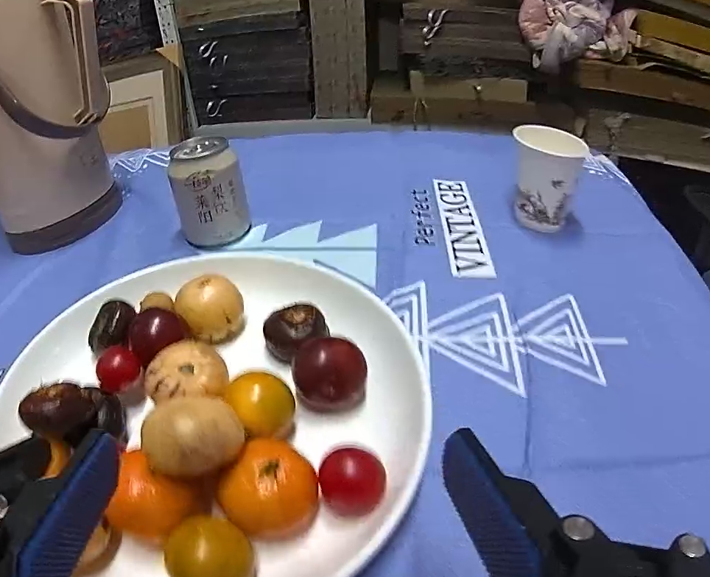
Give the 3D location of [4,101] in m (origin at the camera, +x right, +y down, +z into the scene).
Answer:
(-0.321, -0.188, 0.307)

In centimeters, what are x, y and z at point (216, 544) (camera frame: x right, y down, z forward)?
(-5.1, 10.1, 15.1)

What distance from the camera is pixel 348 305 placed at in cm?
28.7

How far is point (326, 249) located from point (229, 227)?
9.0 centimetres

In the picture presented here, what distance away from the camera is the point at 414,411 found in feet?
0.71

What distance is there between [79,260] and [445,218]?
36.5 centimetres

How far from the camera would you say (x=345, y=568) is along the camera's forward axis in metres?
0.15

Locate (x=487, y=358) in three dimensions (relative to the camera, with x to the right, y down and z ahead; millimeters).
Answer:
(88, 44, 284)

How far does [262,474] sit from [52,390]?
4.75 inches

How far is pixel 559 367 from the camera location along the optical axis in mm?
274

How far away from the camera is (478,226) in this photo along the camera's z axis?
16.18 inches

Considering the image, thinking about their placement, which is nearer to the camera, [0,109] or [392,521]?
[392,521]

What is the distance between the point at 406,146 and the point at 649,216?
31.1cm

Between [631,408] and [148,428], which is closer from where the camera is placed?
[148,428]

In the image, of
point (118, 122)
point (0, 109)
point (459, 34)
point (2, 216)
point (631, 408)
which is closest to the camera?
point (631, 408)

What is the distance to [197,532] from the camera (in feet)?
0.50

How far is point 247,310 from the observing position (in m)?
0.31

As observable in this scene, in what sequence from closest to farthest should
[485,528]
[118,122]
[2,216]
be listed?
1. [485,528]
2. [2,216]
3. [118,122]

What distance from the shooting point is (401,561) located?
184mm

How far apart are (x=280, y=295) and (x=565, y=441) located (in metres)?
0.21

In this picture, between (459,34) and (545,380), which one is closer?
(545,380)

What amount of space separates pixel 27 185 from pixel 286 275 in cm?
31.8

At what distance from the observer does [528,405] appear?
0.828ft
